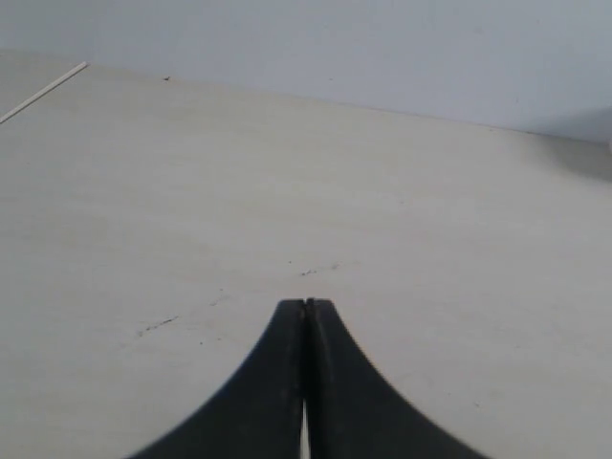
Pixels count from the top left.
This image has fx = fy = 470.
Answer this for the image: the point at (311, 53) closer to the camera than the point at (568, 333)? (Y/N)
N
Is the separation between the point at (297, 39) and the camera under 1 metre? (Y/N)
Y
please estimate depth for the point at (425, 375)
0.313 metres from the camera.
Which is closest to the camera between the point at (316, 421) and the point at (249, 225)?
Going with the point at (316, 421).
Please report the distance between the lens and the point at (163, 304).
Close to 0.335 metres.
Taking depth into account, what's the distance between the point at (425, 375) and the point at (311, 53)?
Estimated: 0.437 metres.
